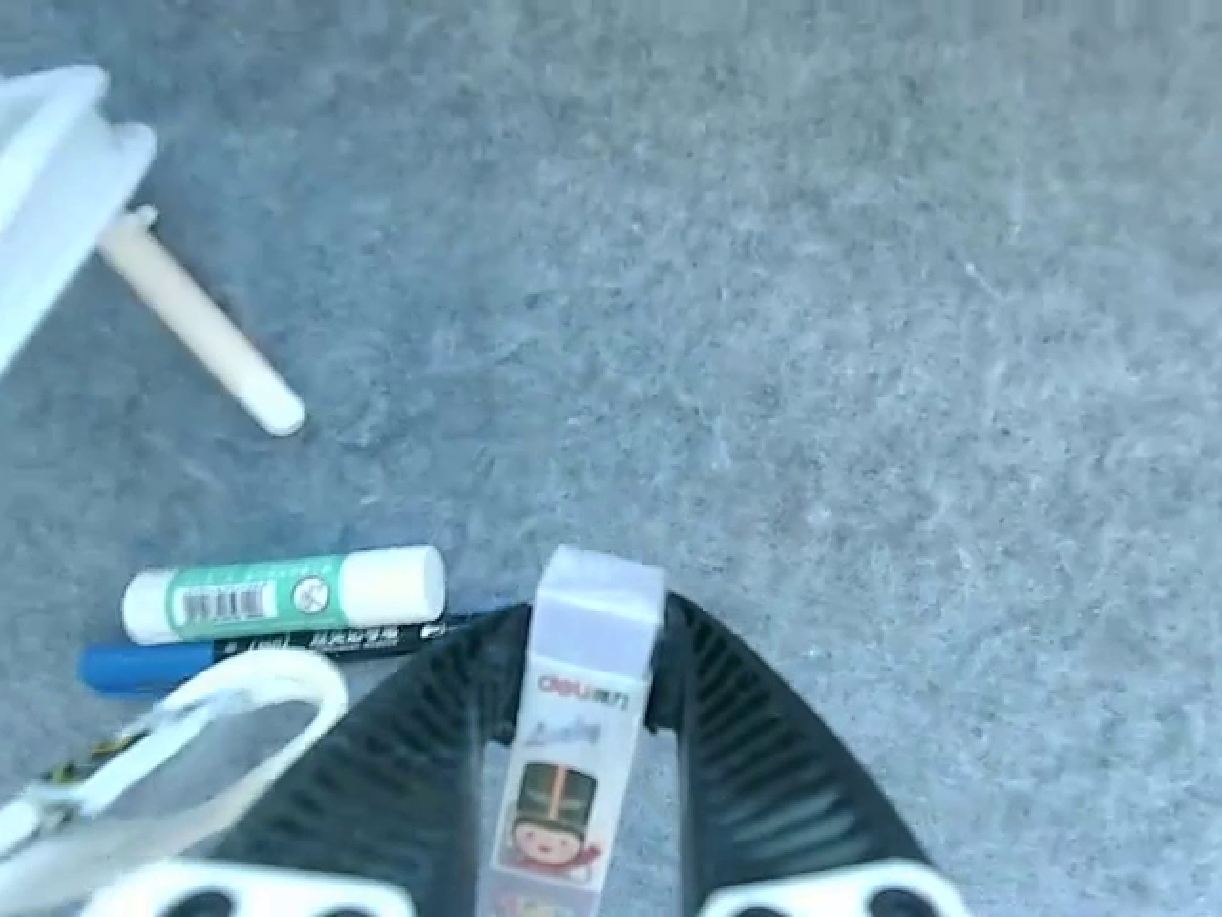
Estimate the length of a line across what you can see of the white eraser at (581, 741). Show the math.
True size ≈ 1.7 cm
Edges: (514, 729), (634, 752)
Apparent size = sqrt((634 - 514)^2 + (752 - 729)^2) = 122 px
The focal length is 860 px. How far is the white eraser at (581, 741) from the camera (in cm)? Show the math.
Distance from the camera = focal length * true size / apparent size = 860 * 1.7 / 122 = 12.0 cm
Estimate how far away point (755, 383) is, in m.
0.220
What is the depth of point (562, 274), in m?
0.221
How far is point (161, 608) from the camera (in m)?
0.226
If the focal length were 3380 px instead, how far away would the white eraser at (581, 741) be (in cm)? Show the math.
Distance from the camera = focal length * true size / apparent size = 3380 * 1.7 / 122 = 47.1 cm
